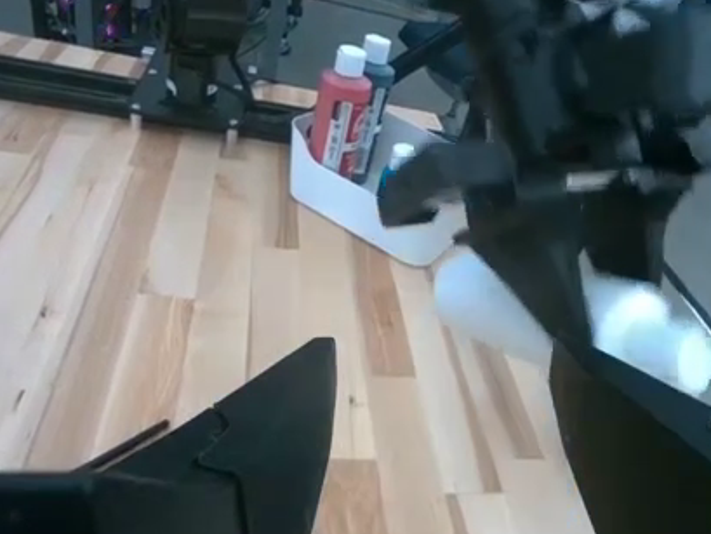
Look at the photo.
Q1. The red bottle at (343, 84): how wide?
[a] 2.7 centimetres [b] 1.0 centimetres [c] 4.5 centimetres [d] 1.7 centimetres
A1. c

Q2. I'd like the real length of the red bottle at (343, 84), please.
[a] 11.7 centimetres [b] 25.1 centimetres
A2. a

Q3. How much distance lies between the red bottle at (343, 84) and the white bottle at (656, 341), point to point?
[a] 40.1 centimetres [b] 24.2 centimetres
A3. a

